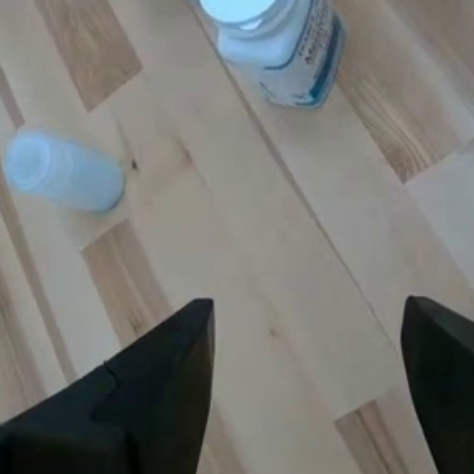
If the arm reached for the image centre instead of the small bottle @ (65, 173), which way would it be off from the small bottle @ (65, 173), right or left? right
Scanning the photo from top to bottom, which of the small bottle @ (65, 173) or the white bottle @ (265, 0) would you reach first? the white bottle
If the arm must stay on the far side of the white bottle @ (265, 0) from the small bottle @ (65, 173), which side of the white bottle @ (265, 0) should it be on, left or right? right
